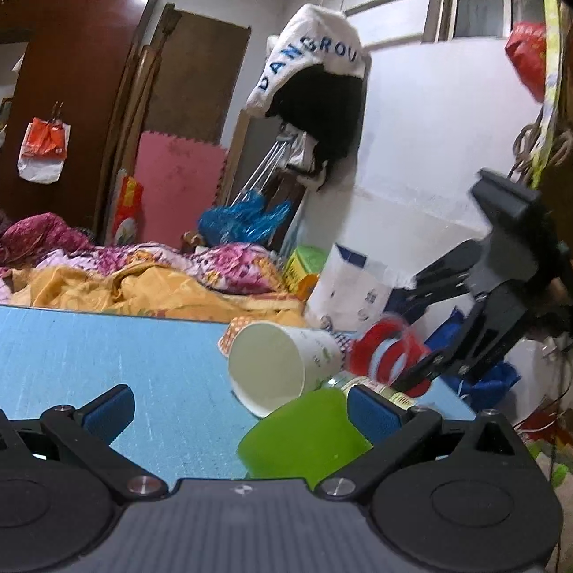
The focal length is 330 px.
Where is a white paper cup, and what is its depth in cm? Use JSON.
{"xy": [275, 362], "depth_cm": 23.4}
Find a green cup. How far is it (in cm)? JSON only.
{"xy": [307, 438], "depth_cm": 15.2}
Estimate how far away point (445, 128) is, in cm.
75.6
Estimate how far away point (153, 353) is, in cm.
27.7
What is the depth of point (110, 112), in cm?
175.6
